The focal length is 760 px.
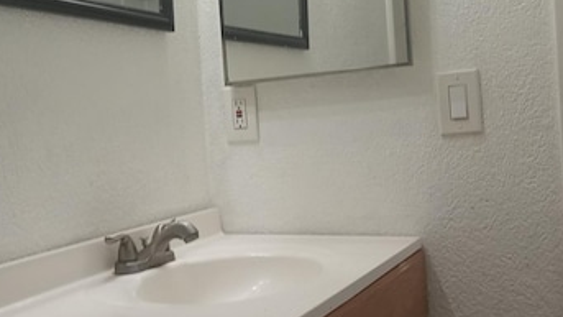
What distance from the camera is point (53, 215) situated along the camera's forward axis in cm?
136

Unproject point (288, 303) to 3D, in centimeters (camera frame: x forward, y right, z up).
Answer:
(112, 1, -21)

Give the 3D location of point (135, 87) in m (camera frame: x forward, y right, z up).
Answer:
(1.62, -0.31, 0.15)

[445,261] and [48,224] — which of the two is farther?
[445,261]

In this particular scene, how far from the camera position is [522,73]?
1.61m

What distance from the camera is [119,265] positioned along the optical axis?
1440 millimetres

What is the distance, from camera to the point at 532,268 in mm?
1620

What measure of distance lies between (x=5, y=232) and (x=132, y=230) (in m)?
0.35

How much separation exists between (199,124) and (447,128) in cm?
59

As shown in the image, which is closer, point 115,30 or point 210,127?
point 115,30

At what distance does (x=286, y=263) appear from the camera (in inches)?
62.2

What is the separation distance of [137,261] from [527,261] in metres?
0.80

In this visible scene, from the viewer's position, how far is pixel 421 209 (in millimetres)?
1693

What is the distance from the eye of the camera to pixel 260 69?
1808mm

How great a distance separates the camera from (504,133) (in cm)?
162

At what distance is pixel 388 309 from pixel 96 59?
0.74m

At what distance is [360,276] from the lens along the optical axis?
1.30m

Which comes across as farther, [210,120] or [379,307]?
[210,120]

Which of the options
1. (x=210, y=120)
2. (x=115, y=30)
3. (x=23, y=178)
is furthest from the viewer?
(x=210, y=120)

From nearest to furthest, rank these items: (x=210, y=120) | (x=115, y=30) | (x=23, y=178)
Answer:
1. (x=23, y=178)
2. (x=115, y=30)
3. (x=210, y=120)

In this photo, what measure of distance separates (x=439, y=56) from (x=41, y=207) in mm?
890

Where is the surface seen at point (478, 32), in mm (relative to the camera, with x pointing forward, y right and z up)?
(1635, 410, 265)

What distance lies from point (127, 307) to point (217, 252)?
1.66 ft
